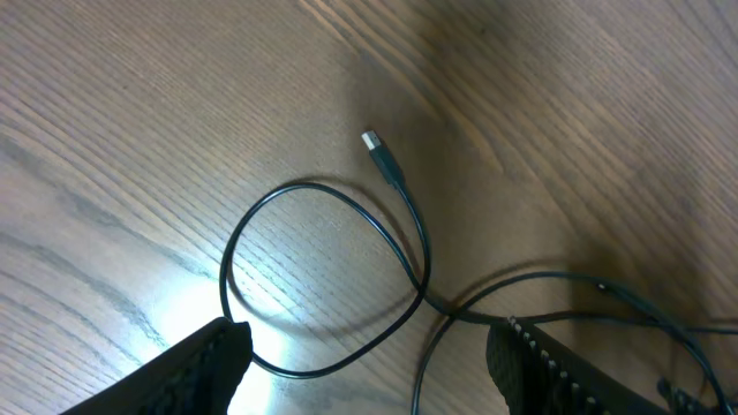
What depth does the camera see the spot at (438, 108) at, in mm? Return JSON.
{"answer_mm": 275}
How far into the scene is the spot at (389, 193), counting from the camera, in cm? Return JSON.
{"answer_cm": 27.3}
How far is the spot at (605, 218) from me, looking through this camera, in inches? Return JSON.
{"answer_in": 11.7}
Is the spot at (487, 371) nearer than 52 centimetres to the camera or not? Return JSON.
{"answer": true}
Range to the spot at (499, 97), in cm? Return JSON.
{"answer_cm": 28.1}
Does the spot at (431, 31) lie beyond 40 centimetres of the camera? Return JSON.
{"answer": false}
